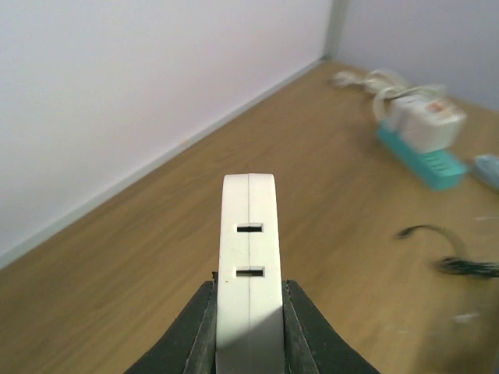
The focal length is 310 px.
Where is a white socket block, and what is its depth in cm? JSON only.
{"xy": [249, 265], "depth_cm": 8.0}
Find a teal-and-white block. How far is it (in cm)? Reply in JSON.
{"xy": [420, 132], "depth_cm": 45.6}
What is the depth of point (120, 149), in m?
0.450
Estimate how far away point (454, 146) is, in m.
0.547
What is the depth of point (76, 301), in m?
0.329
